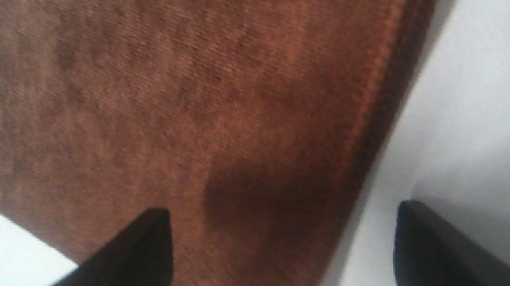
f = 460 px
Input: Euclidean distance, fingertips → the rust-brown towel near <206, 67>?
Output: ~2.0 in.
